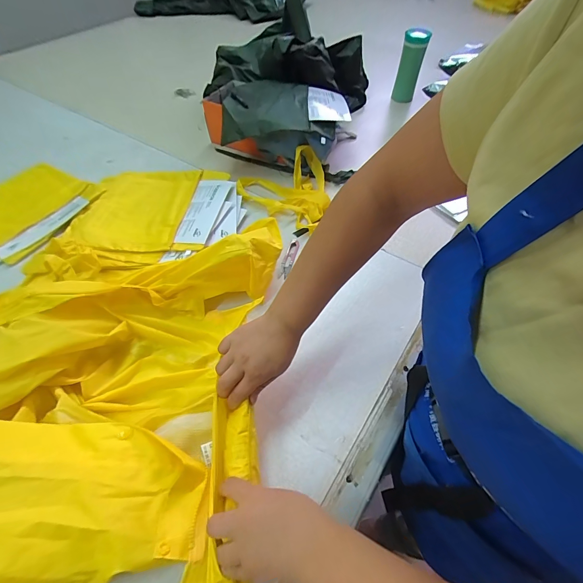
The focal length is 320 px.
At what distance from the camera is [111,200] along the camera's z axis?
75.5 cm

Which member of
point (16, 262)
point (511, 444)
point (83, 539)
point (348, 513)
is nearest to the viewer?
point (511, 444)

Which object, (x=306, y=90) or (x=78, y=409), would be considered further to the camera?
(x=306, y=90)

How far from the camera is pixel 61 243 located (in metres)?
0.574

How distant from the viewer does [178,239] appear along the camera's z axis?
2.185 feet

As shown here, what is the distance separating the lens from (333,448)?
0.447 meters

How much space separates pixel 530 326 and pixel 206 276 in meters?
0.459

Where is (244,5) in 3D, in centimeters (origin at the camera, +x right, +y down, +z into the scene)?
(-31.2, -191.5, 212.4)

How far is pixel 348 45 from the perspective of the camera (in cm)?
117.7

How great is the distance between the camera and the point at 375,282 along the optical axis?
63.6 centimetres

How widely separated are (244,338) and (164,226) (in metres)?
0.414

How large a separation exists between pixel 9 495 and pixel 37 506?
0.121ft

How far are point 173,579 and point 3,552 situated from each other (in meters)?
0.173

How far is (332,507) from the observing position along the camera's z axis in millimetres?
402

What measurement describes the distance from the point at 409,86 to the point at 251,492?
4.464 ft

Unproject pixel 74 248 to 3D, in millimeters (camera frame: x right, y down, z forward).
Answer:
(-397, -79, 582)

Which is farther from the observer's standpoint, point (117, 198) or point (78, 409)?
point (117, 198)

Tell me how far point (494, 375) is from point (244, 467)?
300mm

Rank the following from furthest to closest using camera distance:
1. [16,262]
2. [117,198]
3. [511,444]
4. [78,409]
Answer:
[117,198], [16,262], [78,409], [511,444]

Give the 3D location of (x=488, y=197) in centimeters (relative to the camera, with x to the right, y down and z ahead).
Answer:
(13.0, -6.2, 20.9)

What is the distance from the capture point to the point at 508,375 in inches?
7.35

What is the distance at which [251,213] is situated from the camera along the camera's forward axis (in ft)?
2.486

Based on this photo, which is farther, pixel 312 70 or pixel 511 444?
pixel 312 70
